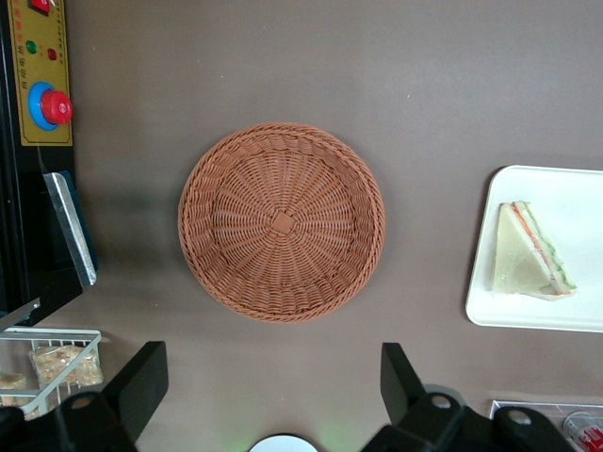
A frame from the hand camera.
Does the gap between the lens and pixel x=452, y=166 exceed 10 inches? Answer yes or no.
Yes
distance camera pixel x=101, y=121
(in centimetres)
53.0 centimetres
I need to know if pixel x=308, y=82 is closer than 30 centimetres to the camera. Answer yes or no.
No
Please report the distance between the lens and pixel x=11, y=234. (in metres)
0.423 metres
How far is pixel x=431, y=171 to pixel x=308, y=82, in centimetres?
22.4 centimetres
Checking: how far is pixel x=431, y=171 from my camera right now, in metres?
0.547 metres
